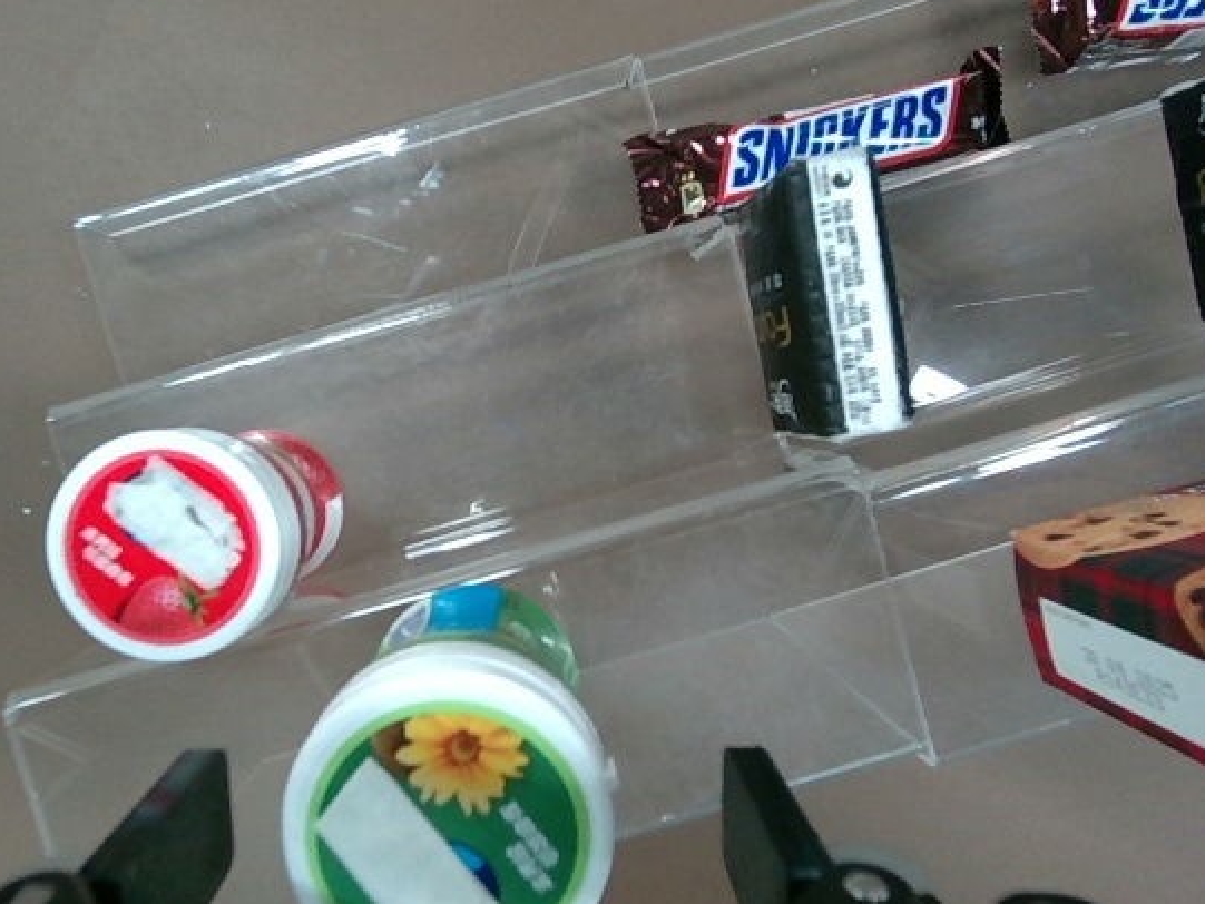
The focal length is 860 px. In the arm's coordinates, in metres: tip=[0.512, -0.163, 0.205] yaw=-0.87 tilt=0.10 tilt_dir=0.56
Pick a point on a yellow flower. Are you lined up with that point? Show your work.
Yellow flower: pixel (459, 755)
Where the gripper would land: (479, 759)
Error right in the image ~ -0.002 m
Error up in the image ~ 0.007 m
Image right, in the arm's axes = (cos(yaw), sin(yaw)) = (cos(-0.87), sin(-0.87)) = (0.645, -0.764)
Image up, in the arm's axes = (-sin(yaw), cos(yaw)) = (0.764, 0.645)
Move = error right * image right + error up * image up = -0.002 * (0.645, -0.764) + 0.007 * (0.764, 0.645) = (0.004, 0.006) m
Goal = tip + move = (0.512, -0.163) + (0.004, 0.006) = (0.516, -0.157) m
Distance to move = sqrt(0.004**2 + 0.006**2) = 0.007 m
Lined up (within 0.02 m)? 0.007 < 0.02, so yes
